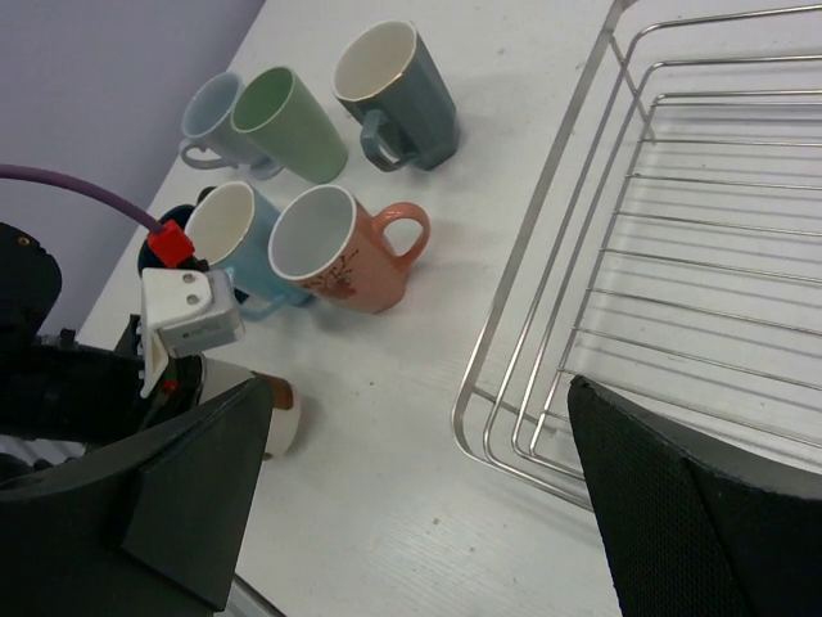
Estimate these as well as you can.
Right now, the green tumbler is 15.4 in from the gripper tips.
The approach depth from the fingertips to the dark blue-grey mug seen at <398, 91> is about 11.8 in.
Projected onto the approach axis, the distance from the fingertips to the pink mug seen at <341, 251> comes to 7.0 in.
For the fingers to line up with the dark blue-grey mug seen at <398, 91>, the hand should shift 0.6 in left.
The arm's lateral step to align the jaws with the pink mug seen at <341, 251> is 2.2 in left.
